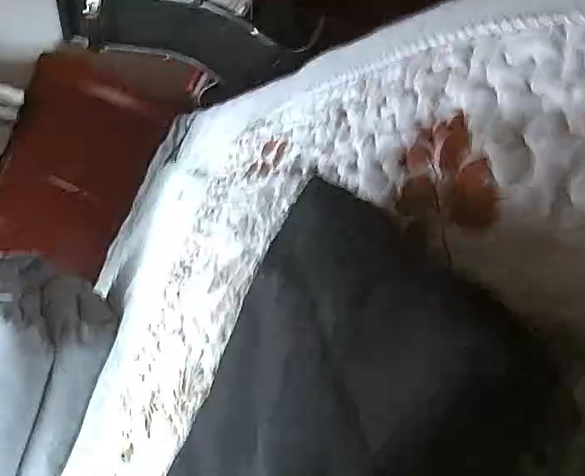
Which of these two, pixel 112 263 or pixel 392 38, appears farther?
pixel 112 263

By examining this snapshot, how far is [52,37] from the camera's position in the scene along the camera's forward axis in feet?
6.08

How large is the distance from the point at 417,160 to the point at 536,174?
0.262 feet

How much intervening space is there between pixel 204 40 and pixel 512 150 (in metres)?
1.28

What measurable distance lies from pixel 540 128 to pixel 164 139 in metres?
1.82

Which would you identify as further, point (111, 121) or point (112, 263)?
point (111, 121)

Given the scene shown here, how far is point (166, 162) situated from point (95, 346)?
2.038 ft

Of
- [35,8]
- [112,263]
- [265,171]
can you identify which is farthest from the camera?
[35,8]

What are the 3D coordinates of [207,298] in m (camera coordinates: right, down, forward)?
(-0.081, 0.057, 0.479)

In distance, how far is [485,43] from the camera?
0.755 ft

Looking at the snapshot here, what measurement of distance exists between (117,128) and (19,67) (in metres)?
0.52

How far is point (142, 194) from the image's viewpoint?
1667mm

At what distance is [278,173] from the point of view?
44.3 centimetres

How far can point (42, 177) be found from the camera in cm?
182.1

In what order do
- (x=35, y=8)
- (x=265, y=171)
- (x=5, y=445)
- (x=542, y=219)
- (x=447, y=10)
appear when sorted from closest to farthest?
(x=542, y=219)
(x=447, y=10)
(x=265, y=171)
(x=5, y=445)
(x=35, y=8)

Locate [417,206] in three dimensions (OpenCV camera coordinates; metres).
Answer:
(0.055, -0.016, 0.221)

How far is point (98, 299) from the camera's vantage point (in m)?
1.24

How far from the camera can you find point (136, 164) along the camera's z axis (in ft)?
6.16

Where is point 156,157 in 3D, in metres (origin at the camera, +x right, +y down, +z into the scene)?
(-0.464, -0.297, 1.770)

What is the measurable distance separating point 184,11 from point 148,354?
0.85 meters

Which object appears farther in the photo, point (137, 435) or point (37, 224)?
point (37, 224)

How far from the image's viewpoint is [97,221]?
1.87 m

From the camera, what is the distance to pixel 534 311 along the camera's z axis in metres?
0.14
